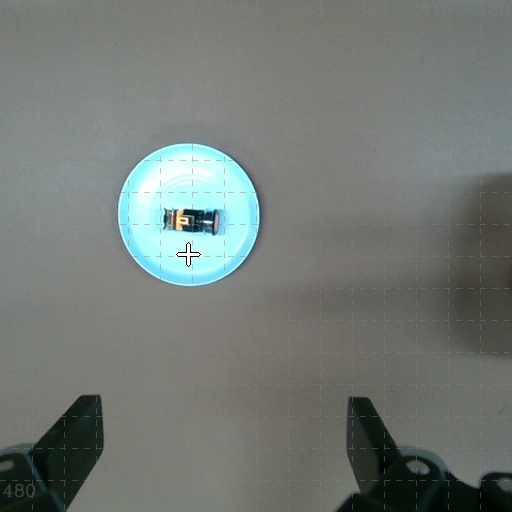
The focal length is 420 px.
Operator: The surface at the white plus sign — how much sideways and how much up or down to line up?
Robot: The move is 74 millimetres left and 38 millimetres up.
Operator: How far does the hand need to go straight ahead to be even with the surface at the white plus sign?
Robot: I'd say 406 millimetres.
